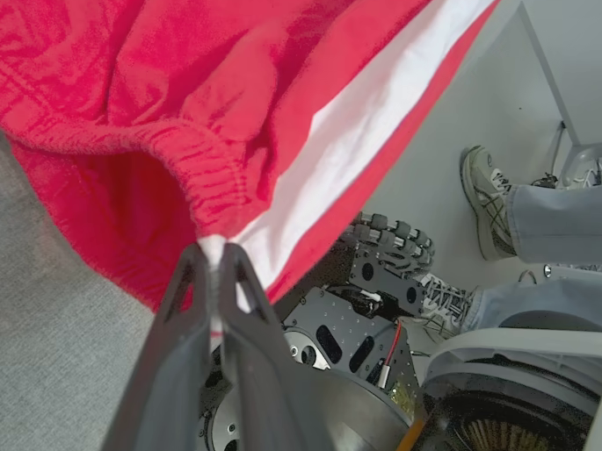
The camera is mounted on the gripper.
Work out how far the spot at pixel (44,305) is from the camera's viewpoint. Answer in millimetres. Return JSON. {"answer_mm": 172}
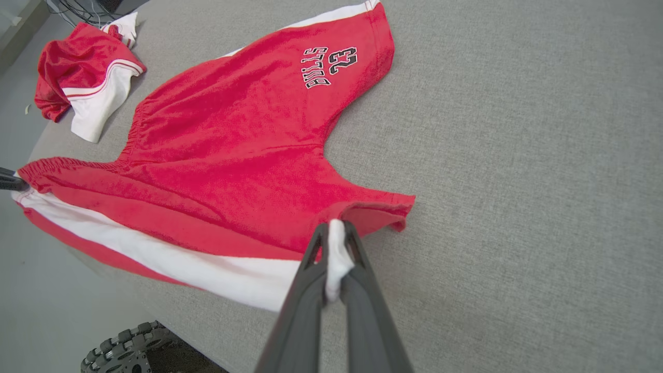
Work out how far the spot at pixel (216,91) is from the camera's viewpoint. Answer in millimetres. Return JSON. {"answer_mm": 281}
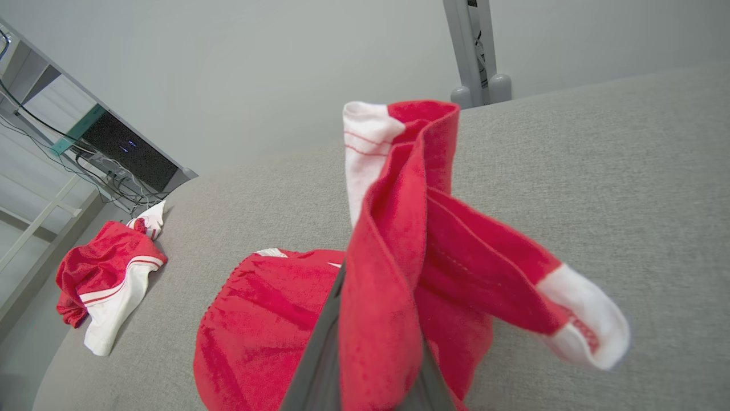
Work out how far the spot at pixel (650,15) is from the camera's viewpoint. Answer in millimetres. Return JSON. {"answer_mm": 380}
